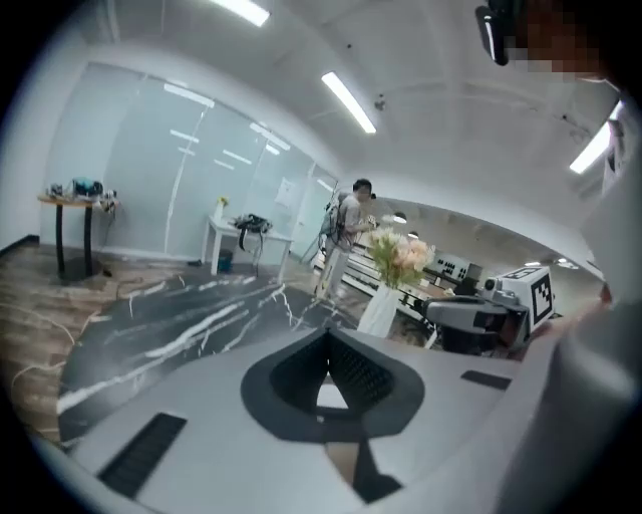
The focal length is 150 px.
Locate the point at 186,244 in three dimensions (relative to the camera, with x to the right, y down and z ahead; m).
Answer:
(-2.082, -0.158, 1.815)

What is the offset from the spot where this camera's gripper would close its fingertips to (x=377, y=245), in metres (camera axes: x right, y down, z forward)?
(0.119, -0.076, 0.233)

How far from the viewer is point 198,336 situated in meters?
0.252

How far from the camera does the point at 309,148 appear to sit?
2669 millimetres

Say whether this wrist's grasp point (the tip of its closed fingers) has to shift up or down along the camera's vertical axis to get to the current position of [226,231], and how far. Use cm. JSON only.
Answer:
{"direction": "up", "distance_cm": 29.4}

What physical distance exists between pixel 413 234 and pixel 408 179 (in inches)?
106.32

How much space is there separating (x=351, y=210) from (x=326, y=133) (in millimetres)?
2535

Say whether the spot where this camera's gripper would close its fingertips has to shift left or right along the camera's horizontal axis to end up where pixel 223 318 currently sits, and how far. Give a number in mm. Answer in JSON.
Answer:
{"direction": "left", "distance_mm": 275}

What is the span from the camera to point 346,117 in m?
2.611

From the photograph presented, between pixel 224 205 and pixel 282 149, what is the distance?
1479mm

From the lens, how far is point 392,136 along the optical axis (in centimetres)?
262.8

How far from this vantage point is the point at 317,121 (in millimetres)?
2517

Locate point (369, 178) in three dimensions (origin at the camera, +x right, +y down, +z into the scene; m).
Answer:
(1.054, -1.763, 3.170)

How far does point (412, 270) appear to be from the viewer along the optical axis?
0.294m

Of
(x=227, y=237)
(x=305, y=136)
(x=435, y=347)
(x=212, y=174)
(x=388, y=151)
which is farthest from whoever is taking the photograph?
(x=388, y=151)

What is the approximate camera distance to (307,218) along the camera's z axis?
3.361 meters

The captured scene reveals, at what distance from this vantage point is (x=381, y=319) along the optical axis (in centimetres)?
32.8

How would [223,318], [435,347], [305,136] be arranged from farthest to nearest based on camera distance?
[305,136]
[435,347]
[223,318]

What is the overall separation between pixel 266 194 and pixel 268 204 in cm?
18.6

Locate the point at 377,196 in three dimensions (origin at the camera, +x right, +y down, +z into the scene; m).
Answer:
(1.164, -1.267, 3.034)

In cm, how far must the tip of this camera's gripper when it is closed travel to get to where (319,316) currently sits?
44.5

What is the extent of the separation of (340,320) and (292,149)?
118.69 inches

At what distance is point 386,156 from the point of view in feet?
9.592

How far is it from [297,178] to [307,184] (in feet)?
0.925

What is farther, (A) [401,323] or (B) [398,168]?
(B) [398,168]

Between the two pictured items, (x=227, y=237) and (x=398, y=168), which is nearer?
(x=227, y=237)
